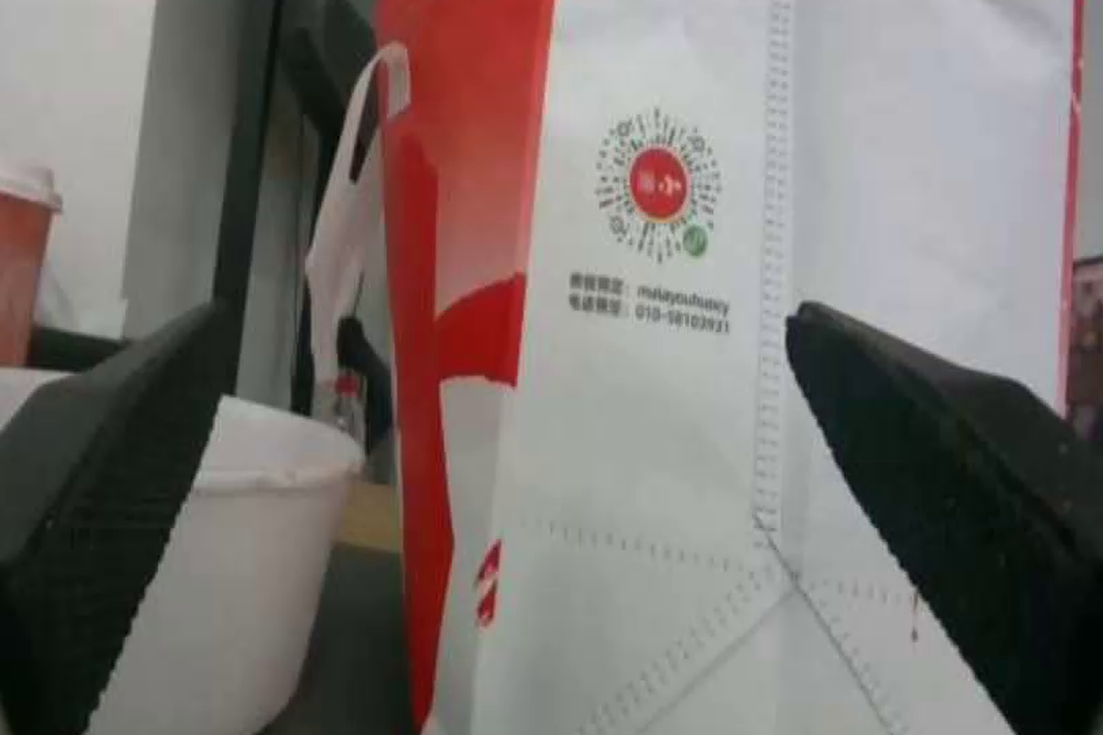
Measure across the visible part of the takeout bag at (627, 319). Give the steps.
Actual span ≈ 28.4 cm
Edges: (391, 307), (1064, 344)
Apparent span = √((1064 - 391)² + (344 - 307)²) = 674 px
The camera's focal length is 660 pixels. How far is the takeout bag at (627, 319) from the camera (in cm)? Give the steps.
Depth = focal length × actual span / apparent span = 660 × 28.4 / 674 = 27.8 cm
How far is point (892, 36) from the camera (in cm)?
27.6
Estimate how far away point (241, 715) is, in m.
0.289
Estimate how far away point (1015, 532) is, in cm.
7.7
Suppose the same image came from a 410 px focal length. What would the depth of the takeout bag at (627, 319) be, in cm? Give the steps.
Depth = focal length × actual span / apparent span = 410 × 28.4 / 674 = 17.3 cm
